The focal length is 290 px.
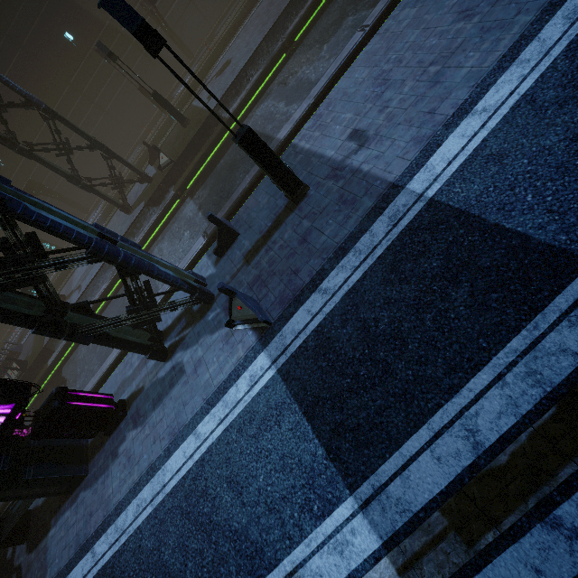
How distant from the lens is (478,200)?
5379mm

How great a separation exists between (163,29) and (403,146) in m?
29.0

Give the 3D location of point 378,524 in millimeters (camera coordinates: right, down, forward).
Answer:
(1374, 3597, 4418)

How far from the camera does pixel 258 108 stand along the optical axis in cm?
1582

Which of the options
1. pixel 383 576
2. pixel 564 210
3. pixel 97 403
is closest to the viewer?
pixel 383 576

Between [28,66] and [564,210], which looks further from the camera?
[28,66]

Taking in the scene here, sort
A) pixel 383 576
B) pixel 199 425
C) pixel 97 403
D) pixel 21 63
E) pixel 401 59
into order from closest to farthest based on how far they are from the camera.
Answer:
pixel 383 576 → pixel 199 425 → pixel 401 59 → pixel 97 403 → pixel 21 63

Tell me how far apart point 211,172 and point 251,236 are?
8981 mm

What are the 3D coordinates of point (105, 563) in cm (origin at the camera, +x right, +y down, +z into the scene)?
(-499, 744, 784)

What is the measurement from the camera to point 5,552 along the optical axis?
1170 cm

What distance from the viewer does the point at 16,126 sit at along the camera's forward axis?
24031 mm

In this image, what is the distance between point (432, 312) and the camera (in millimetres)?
5121

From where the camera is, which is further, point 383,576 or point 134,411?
point 134,411

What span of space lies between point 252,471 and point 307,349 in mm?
2797

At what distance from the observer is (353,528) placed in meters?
4.59

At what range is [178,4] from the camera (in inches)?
963

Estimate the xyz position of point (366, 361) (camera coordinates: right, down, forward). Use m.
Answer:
(1.47, 1.39, 5.51)

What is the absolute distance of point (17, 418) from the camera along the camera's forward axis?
8.23 meters

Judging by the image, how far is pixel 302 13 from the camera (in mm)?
15219

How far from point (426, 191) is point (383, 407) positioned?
4.47 m

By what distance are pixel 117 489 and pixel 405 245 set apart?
1065 cm

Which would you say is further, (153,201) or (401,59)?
(153,201)

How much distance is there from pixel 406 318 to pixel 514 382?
1.80 meters
